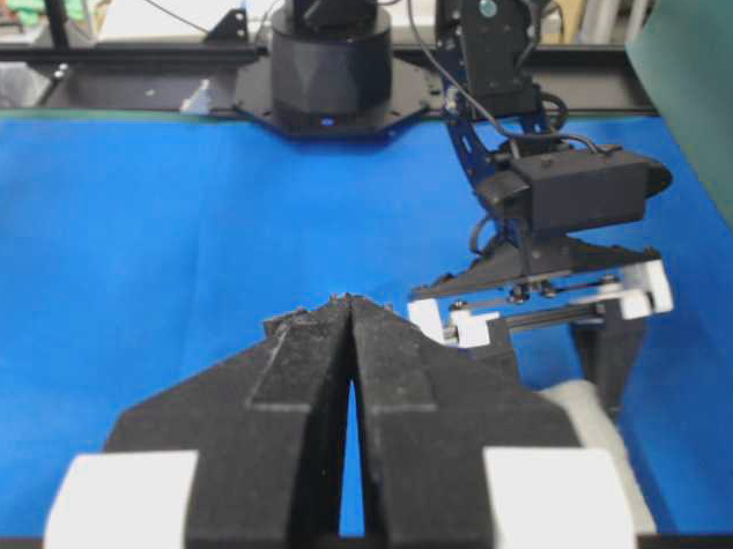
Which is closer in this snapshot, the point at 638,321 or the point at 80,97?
the point at 638,321

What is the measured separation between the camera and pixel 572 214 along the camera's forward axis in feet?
1.212

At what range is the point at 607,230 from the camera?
2.082 ft

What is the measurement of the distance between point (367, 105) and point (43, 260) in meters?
0.347

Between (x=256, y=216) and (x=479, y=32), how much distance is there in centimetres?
27.6

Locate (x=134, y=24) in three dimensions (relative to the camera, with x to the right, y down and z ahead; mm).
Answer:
(-364, -393, 1183)

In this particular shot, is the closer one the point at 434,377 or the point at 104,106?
the point at 434,377

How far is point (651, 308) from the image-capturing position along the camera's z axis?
40.5cm

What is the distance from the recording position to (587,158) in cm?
38.0

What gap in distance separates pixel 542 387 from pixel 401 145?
0.331m

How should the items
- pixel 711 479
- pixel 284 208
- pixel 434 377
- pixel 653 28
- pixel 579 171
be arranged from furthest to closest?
pixel 653 28 → pixel 284 208 → pixel 711 479 → pixel 579 171 → pixel 434 377

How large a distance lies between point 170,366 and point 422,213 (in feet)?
0.852

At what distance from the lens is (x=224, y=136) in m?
0.753

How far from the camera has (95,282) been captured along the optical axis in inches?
22.63

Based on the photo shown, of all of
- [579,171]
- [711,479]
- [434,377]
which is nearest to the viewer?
[434,377]

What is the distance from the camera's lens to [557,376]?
504 mm

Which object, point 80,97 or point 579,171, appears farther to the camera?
point 80,97

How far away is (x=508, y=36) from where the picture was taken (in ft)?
1.450

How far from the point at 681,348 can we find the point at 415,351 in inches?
18.53

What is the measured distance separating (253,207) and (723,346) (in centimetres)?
38.7

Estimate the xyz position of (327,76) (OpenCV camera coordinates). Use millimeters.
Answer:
(-38, -192, 732)

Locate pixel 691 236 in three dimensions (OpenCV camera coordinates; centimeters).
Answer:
(27.2, -3.2, 63.0)

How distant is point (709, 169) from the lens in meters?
0.688
